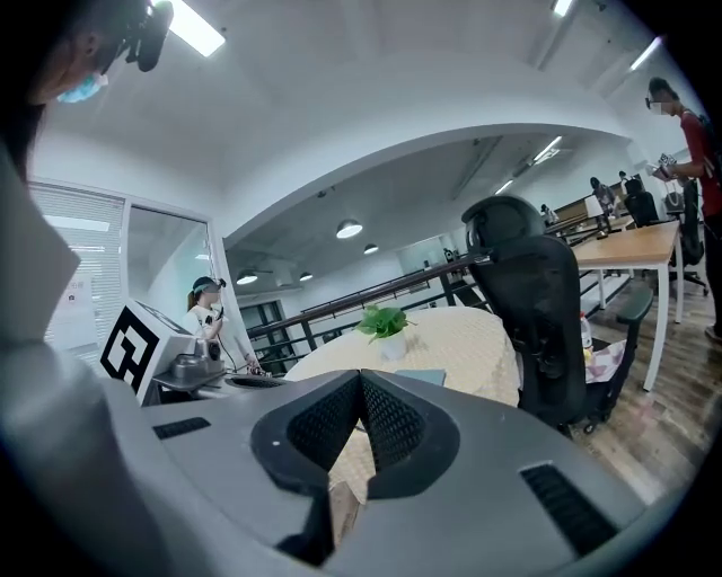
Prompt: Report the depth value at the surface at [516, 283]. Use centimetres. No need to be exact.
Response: The camera is 41 centimetres from the surface at [516, 283].

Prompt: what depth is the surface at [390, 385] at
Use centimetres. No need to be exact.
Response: Looks like 8 centimetres.

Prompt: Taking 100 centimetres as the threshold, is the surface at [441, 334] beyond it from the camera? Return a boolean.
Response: false

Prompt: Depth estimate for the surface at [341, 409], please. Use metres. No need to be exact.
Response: 0.08 metres.

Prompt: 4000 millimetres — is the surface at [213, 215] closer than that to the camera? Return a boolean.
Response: true

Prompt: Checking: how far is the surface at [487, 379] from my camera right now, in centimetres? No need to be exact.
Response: Around 30 centimetres.

